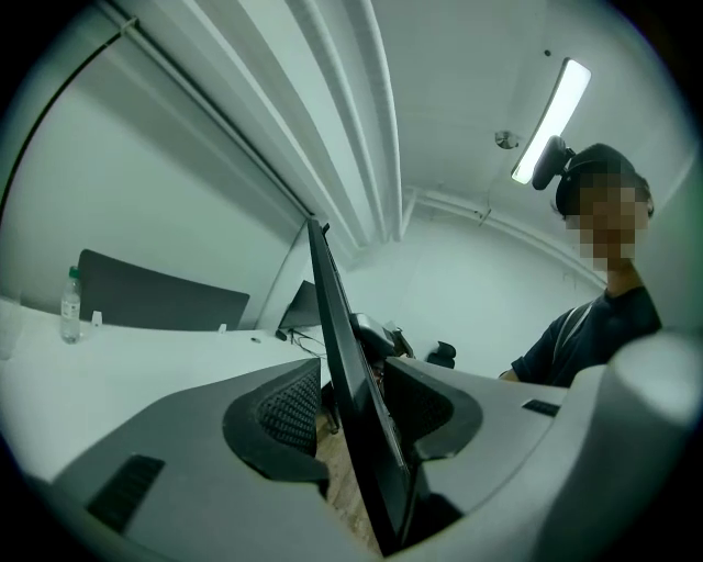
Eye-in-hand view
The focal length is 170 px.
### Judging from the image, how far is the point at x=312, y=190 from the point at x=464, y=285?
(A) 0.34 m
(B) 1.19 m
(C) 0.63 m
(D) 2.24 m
(D)

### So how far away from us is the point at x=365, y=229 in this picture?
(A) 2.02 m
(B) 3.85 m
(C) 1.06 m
(A)

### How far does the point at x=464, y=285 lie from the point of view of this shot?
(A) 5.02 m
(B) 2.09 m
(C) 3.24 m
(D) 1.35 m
(B)

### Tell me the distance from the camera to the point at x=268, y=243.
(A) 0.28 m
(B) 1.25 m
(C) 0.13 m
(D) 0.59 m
(B)

